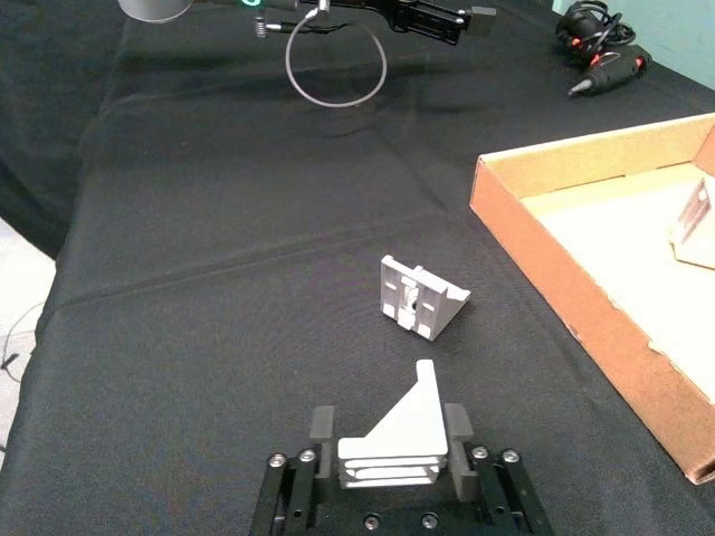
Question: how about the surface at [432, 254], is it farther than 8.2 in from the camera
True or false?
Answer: true

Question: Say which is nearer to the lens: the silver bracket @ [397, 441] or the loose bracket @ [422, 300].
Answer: the silver bracket

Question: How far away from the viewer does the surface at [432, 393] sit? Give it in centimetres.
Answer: 15.7 cm

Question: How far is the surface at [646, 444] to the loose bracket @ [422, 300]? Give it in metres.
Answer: 0.116 m

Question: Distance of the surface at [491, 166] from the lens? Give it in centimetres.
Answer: 28.4 cm

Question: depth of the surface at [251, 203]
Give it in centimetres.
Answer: 31.3 cm

